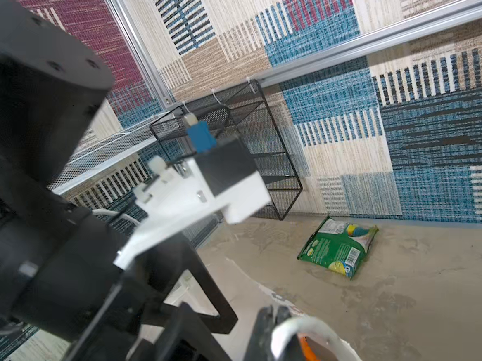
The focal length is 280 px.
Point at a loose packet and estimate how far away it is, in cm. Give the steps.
Location: (339, 249)
Edge pixels: (313, 234), (368, 254)
Size in pixels = √((368 − 313)² + (254 − 234)²) = 59 px
Physical size ≈ 13.4 cm
Depth = focal length × physical size / size in pixels = 280 × 13.4 / 59 = 63.6 cm
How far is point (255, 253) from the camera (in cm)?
74.6
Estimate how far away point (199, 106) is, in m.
0.81
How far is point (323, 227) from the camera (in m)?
0.68
